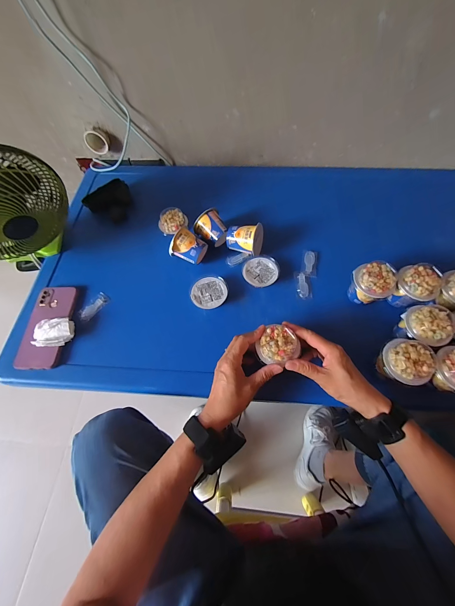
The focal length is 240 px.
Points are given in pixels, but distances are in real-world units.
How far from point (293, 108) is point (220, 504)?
0.958 metres

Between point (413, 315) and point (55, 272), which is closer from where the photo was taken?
point (413, 315)

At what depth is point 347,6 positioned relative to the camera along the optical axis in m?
0.409

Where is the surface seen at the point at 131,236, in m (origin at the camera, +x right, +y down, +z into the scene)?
(-0.224, -0.156, 0.562)

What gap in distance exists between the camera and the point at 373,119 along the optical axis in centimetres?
55.1

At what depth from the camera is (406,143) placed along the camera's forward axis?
59.9 cm

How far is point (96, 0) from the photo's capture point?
0.435 meters

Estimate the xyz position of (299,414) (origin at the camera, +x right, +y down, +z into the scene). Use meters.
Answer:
(0.250, 0.388, 0.839)

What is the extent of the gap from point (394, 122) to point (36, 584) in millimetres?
1527

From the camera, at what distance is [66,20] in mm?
447

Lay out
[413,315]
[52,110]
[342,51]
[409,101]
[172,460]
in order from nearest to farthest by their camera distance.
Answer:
[172,460], [413,315], [342,51], [409,101], [52,110]

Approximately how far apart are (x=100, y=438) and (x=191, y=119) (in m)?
0.681

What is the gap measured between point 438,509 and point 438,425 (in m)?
0.119

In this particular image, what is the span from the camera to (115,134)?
634mm

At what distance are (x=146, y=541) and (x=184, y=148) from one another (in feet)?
2.551

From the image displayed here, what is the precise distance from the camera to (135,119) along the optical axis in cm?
58.8

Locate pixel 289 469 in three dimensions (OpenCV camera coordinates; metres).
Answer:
(0.200, 0.542, 0.785)

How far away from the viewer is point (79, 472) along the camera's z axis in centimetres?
32.4

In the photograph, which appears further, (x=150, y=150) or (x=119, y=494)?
(x=150, y=150)

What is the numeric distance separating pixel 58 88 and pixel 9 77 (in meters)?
0.100

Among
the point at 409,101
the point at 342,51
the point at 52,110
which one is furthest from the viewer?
the point at 52,110

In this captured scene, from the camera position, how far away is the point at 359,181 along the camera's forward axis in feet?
2.067
